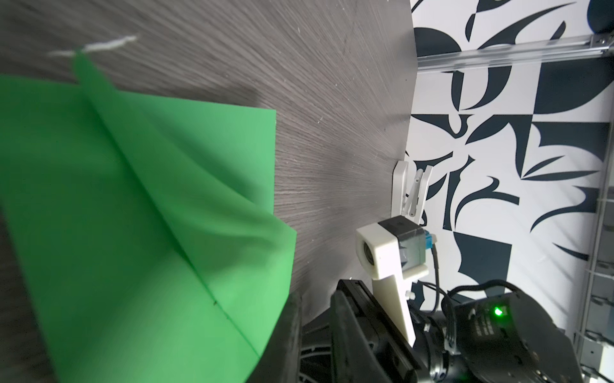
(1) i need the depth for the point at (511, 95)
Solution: 585 millimeters.
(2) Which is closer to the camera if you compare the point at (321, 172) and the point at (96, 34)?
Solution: The point at (96, 34).
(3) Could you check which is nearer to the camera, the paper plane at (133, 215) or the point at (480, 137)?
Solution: The paper plane at (133, 215).
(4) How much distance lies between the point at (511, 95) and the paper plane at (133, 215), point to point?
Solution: 826 millimeters.
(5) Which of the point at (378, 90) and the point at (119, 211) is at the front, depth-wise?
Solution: The point at (119, 211).
